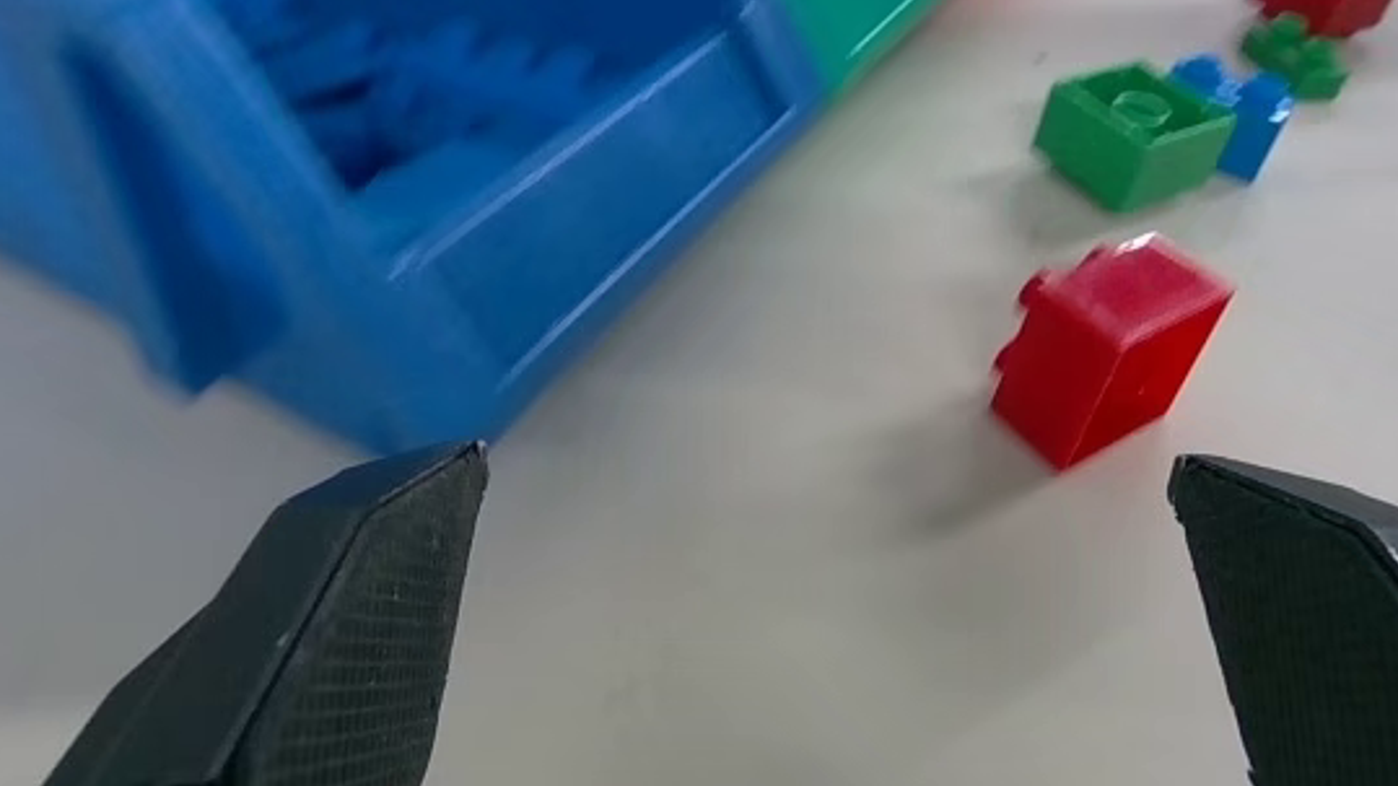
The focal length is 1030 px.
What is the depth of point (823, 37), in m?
0.215
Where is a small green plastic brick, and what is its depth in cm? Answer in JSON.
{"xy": [1126, 131], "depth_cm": 24.5}
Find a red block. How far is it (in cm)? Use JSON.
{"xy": [1098, 364], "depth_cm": 17.4}
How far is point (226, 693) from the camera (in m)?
0.060
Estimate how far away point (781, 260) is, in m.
0.227
